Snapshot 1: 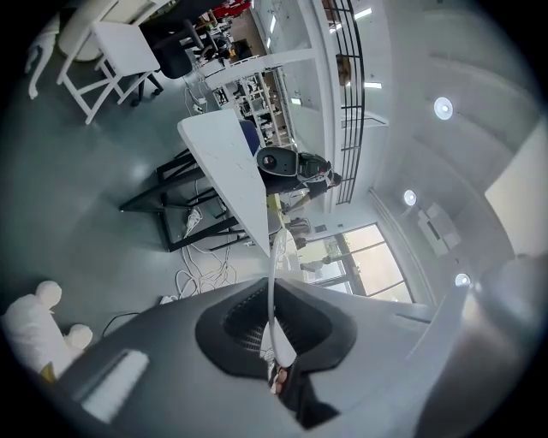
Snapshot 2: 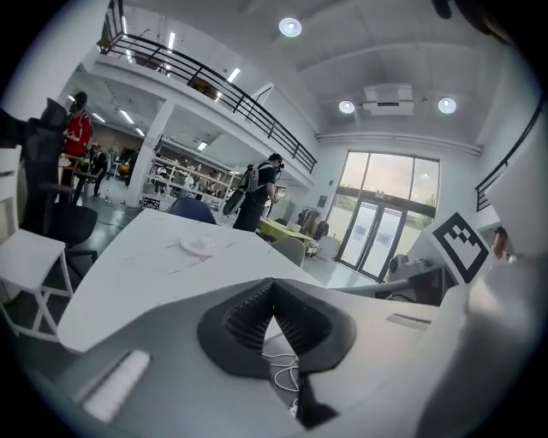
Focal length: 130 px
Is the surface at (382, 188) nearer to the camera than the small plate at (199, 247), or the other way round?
The small plate at (199, 247)
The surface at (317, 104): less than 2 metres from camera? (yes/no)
No
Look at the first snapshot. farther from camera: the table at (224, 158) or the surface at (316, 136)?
The surface at (316, 136)
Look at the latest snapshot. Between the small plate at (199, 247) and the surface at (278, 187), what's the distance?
5.91 metres
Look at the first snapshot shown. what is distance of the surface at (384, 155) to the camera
3.45 metres
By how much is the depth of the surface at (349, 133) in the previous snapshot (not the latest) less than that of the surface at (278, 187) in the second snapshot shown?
3.07 metres
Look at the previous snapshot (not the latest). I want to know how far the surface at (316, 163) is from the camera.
1.32 metres
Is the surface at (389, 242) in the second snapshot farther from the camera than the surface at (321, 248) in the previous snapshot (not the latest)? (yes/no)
No
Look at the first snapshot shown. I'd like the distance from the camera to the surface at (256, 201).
0.72 metres
